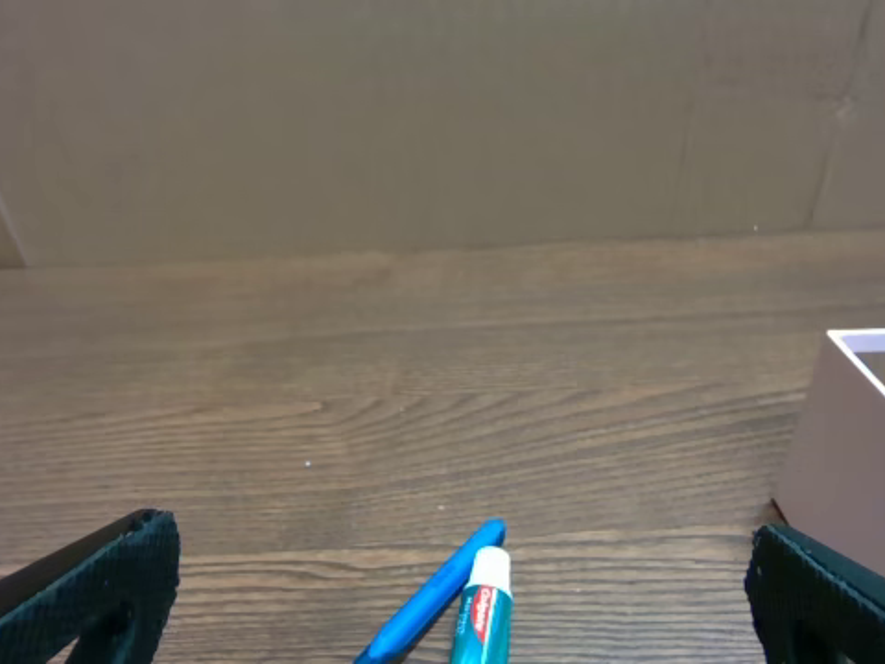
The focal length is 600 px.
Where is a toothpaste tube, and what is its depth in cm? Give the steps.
Position in the image: (485, 600)
Edges: (462, 604), (512, 608)
Apparent size = √((512 - 462)² + (608 - 604)²) = 50 px
True size ≈ 2.1 cm
Depth = focal length × true size / apparent size = 600 × 2.1 / 50 = 25.2 cm
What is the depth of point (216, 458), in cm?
35.3
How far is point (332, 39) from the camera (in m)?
0.502
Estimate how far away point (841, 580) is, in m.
0.073
